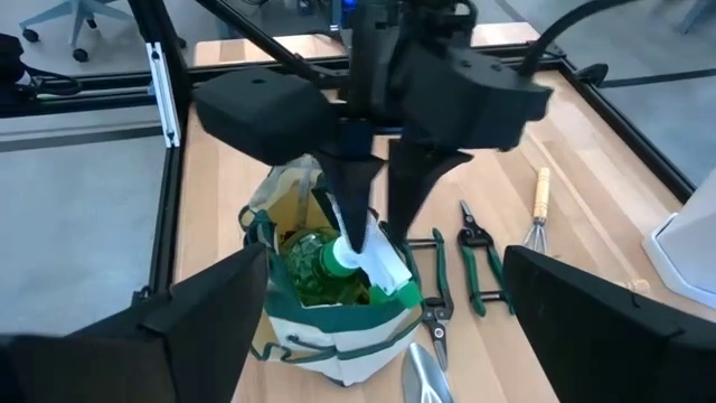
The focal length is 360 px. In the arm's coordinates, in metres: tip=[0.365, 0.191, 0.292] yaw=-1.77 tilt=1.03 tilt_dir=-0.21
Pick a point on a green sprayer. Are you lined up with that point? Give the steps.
Green sprayer: at (335, 256)
Going straight down, the gripper lands: below the image
Offset right in the image ≈ -0.025 m
Offset up in the image ≈ 0.087 m
Image right, in the arm's axes = (cos(yaw), sin(yaw)) = (cos(-1.77), sin(-1.77)) = (-0.198, -0.980)
Image up, in the arm's axes = (-sin(yaw), cos(yaw)) = (0.980, -0.198)
Move = offset right × image right + offset up × image up = -0.025 × (-0.198, -0.980) + 0.087 × (0.980, -0.198) = (0.090, 0.007) m
Goal = tip + move = (0.365, 0.191) + (0.090, 0.007) = (0.455, 0.198) m
Length of the move = √(0.090² + 0.007²) = 0.090 m
Lined up (within 0.02 m)? 0.090 ≥ 0.02, so no
